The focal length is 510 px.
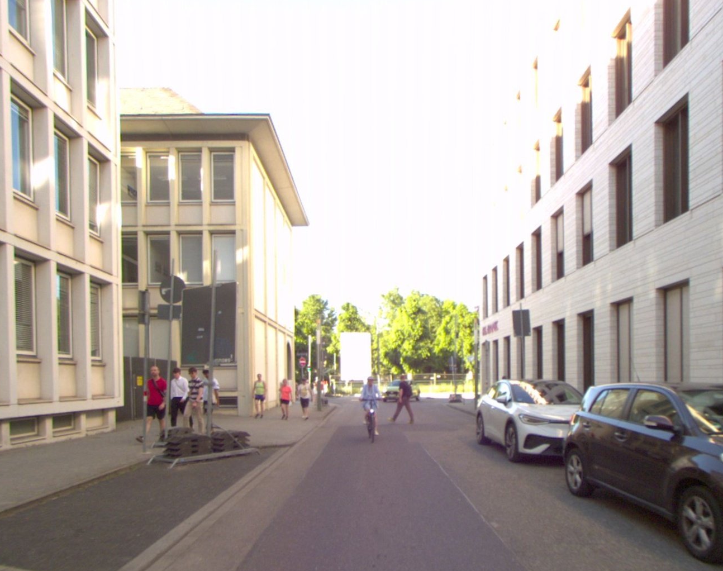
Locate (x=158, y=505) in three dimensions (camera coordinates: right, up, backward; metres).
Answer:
(-2.76, -2.99, -6.61)

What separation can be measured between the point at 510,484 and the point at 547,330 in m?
13.5

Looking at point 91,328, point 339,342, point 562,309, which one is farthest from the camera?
point 339,342

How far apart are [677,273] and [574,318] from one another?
589 cm

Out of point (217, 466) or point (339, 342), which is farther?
point (339, 342)

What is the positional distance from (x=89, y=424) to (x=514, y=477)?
33.3 ft

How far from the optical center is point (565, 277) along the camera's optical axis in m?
18.3

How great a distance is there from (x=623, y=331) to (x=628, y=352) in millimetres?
675

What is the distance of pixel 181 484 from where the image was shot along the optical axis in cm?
795

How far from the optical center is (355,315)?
58.1 meters

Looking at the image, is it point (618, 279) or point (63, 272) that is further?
point (618, 279)

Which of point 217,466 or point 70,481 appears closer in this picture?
point 70,481

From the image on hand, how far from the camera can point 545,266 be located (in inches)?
810

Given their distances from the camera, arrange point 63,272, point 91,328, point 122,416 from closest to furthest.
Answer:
point 63,272, point 91,328, point 122,416

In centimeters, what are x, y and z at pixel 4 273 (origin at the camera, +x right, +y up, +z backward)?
(-655, 14, -991)

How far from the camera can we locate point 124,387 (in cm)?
1585

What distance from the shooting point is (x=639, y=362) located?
12845 mm

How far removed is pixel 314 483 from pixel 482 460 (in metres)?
3.68

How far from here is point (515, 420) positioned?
8.92 m

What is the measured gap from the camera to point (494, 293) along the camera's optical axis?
29305 millimetres

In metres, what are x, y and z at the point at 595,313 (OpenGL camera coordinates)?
(7.34, -0.91, -15.65)

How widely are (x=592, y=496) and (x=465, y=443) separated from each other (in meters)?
6.94

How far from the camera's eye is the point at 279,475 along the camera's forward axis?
8904 mm
